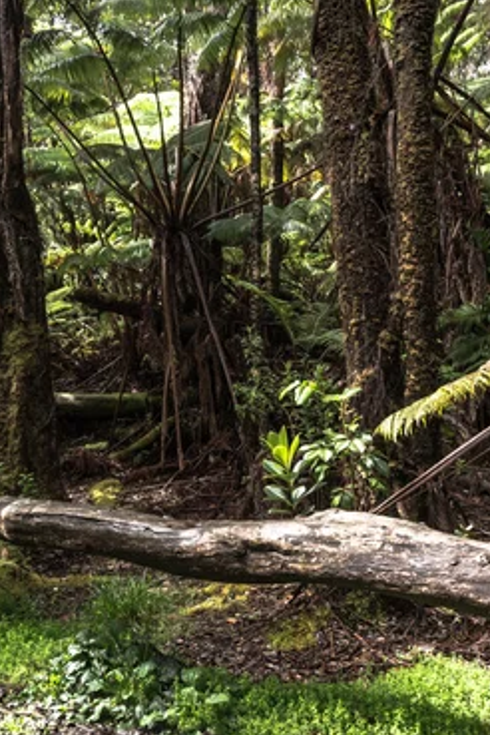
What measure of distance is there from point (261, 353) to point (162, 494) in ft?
4.54

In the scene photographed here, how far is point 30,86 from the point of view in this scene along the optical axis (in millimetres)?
7579

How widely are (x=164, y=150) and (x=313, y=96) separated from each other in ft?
10.8

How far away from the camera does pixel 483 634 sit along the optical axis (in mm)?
3452

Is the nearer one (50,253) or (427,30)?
(427,30)

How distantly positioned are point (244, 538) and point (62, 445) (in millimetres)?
4583

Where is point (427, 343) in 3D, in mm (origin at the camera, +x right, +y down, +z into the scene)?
(832, -111, 3533)

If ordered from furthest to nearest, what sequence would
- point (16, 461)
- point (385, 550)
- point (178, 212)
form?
point (178, 212)
point (16, 461)
point (385, 550)

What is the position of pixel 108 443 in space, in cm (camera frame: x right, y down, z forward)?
(-131, 72, 737)

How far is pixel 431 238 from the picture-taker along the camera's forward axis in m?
3.53

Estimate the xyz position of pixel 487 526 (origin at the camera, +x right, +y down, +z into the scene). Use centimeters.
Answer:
(138, 91, 445)

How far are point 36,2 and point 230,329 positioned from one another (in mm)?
3454

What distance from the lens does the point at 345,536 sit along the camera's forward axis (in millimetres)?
3144

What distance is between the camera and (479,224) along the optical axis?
523cm

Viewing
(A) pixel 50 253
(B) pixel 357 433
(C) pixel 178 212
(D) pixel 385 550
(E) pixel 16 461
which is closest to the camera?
(D) pixel 385 550

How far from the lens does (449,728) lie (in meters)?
2.83

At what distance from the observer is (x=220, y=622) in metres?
3.92

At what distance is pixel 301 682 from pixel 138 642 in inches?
28.8

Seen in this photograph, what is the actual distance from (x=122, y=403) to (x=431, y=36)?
503 cm

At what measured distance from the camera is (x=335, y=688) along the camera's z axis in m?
3.12

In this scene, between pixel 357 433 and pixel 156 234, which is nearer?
pixel 357 433

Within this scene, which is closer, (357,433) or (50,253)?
(357,433)

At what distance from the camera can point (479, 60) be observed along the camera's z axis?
1149 centimetres
